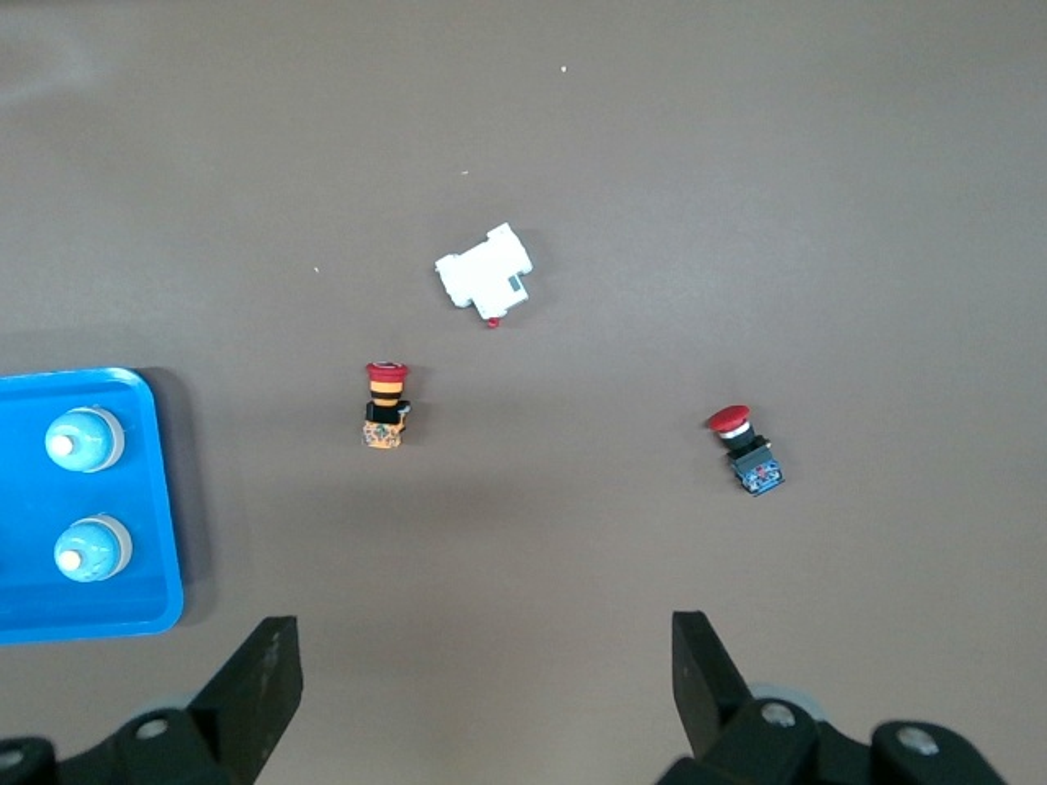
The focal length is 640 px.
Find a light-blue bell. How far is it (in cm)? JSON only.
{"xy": [85, 437], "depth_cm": 59.0}
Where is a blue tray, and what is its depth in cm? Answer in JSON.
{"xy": [44, 605], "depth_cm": 65.2}
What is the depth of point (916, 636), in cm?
60.8
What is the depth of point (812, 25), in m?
0.556
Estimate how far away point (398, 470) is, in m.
0.617
